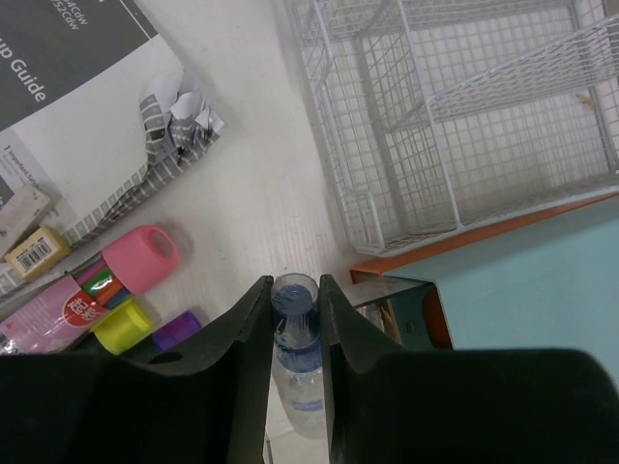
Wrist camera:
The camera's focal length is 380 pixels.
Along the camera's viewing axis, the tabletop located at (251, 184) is 12.5 in out.
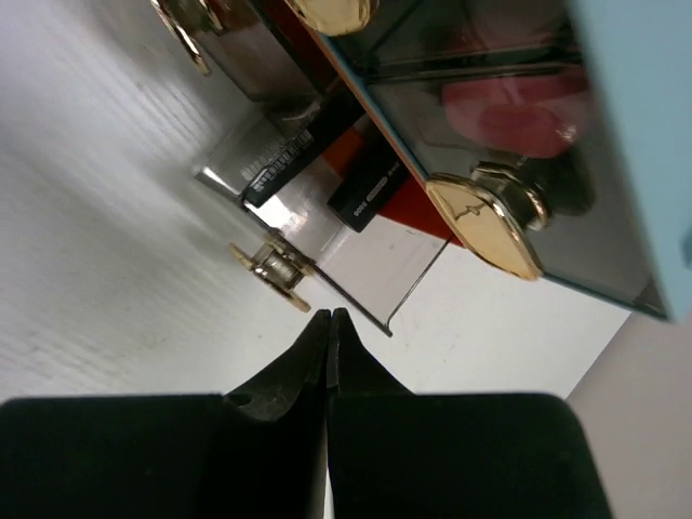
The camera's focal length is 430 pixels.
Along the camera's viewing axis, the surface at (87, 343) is 7.0 in out.
